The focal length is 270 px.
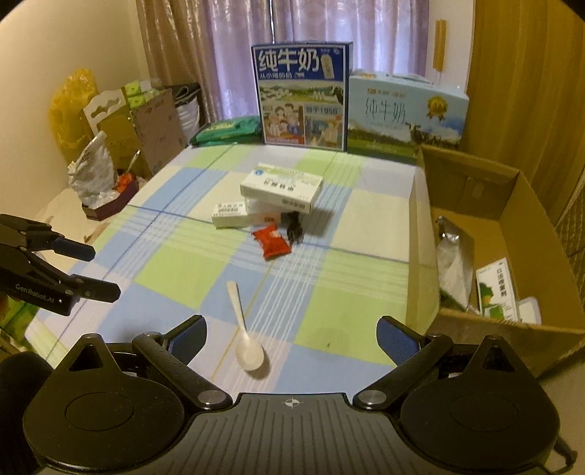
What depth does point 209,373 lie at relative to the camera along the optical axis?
0.305 metres

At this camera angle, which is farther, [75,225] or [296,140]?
[75,225]

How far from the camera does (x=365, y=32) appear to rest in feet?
3.399

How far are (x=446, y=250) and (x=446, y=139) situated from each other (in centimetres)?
34.3

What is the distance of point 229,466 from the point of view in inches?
1.41

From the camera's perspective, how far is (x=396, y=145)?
0.577 metres

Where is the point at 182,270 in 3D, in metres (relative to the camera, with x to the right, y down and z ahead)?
(-0.181, 0.029, 0.425)

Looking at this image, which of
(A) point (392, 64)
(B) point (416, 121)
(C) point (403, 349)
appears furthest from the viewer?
(A) point (392, 64)

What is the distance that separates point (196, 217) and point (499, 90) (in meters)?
0.813

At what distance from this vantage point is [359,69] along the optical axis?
0.551 meters

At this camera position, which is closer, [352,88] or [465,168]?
[465,168]

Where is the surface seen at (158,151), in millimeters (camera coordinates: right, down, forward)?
(-702, -534, 1241)

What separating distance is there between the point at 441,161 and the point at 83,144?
1726 mm

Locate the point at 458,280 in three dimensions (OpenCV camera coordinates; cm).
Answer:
(21.9, 3.7, 31.1)

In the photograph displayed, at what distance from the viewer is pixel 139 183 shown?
1.162 meters

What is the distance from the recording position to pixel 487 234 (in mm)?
429

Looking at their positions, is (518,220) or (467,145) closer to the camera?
(518,220)

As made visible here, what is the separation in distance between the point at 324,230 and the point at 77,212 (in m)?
1.306

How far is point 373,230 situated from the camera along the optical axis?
45.9 centimetres

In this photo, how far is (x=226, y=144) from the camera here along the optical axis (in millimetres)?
717

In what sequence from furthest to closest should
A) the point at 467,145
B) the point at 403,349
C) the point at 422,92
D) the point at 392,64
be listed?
the point at 392,64 > the point at 467,145 > the point at 422,92 > the point at 403,349

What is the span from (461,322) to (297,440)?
0.217 metres

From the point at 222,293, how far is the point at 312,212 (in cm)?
22.2
